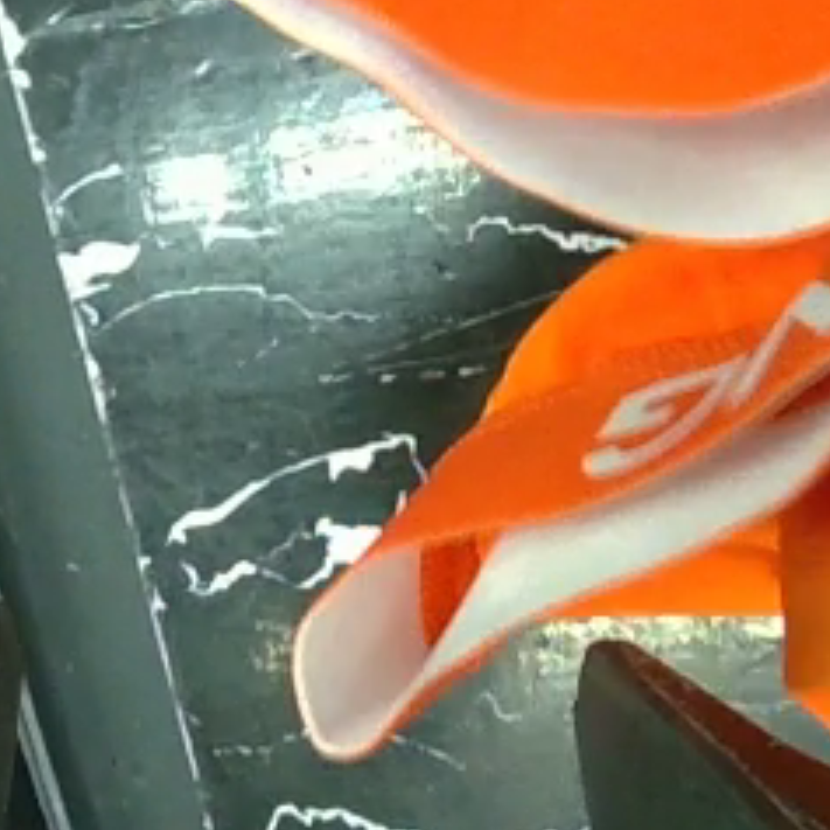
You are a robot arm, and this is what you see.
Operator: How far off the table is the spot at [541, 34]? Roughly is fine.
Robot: Its height is 7cm.
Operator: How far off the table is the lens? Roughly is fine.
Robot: It's 18cm up.
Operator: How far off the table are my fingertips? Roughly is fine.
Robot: The tips are 5cm up.
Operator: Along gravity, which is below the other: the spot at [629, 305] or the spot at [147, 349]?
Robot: It's the spot at [147, 349].
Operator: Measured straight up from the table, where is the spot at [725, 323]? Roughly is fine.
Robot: Its height is 3cm.
